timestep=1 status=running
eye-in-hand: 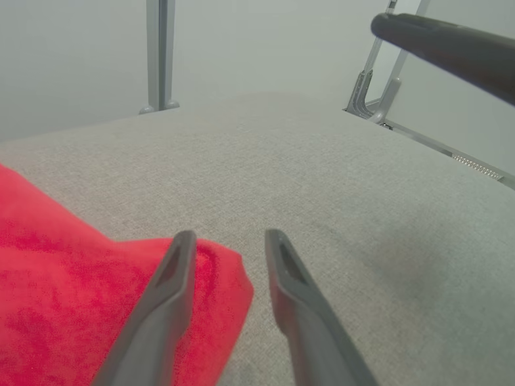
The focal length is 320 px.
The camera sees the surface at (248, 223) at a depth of 254 millimeters.
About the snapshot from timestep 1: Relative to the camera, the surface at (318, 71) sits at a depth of 1120 millimeters.
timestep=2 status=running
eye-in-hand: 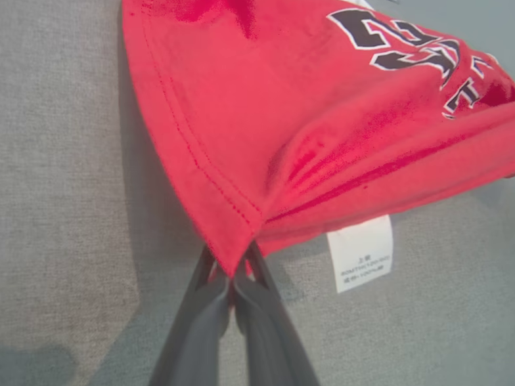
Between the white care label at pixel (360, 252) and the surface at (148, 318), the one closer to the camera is the surface at (148, 318).
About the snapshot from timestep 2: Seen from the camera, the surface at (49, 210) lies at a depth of 141 millimeters.
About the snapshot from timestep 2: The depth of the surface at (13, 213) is 134 millimeters.
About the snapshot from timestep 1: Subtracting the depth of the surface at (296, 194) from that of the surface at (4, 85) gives 163 millimeters.
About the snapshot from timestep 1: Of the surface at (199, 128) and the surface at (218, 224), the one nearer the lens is the surface at (218, 224).
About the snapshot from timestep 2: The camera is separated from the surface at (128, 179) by 163 millimeters.
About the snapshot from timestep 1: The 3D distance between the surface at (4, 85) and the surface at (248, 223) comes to 481 millimeters.
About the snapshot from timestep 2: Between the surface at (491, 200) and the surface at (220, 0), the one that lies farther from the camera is the surface at (491, 200).
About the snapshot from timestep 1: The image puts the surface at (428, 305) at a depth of 244 millimeters.
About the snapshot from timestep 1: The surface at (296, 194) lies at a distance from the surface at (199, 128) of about 150 millimeters.
